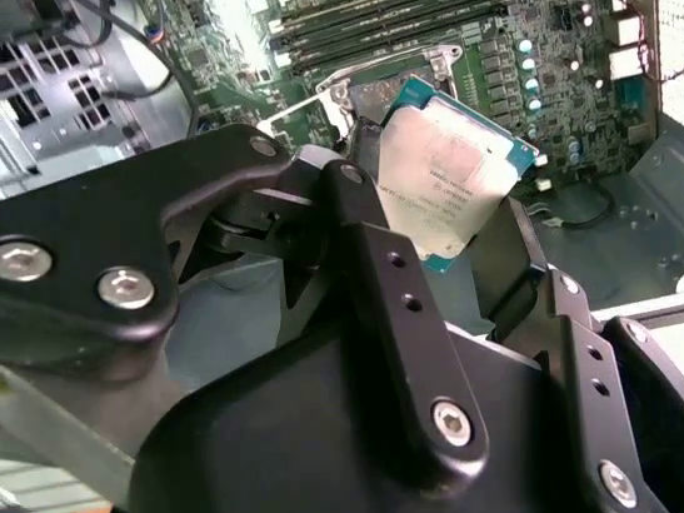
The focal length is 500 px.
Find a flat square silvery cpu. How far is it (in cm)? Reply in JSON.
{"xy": [445, 183], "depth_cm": 14.4}
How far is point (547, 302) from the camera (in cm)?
11.6
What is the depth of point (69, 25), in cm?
33.4
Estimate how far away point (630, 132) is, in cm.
32.7
